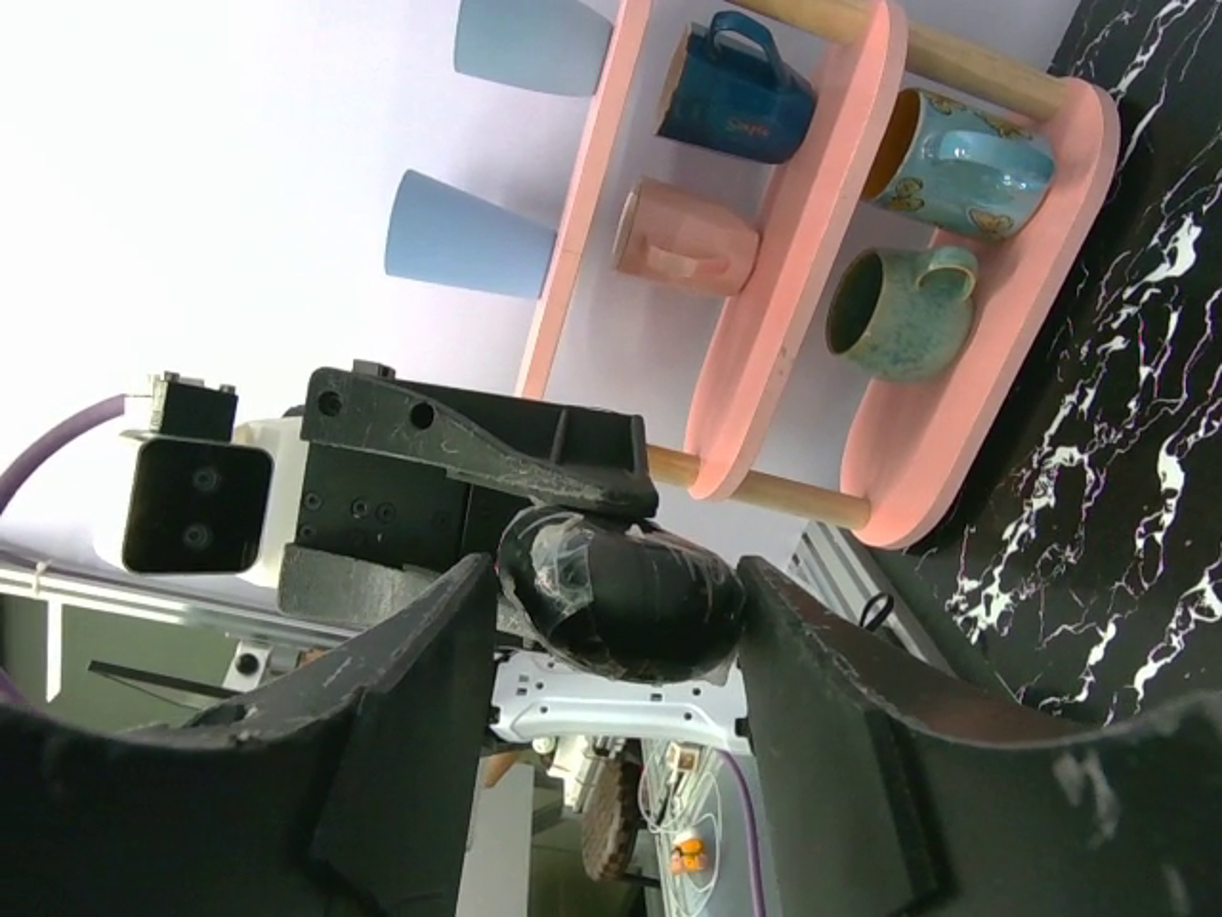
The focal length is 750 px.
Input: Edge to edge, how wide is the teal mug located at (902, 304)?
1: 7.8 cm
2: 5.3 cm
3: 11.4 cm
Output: 3
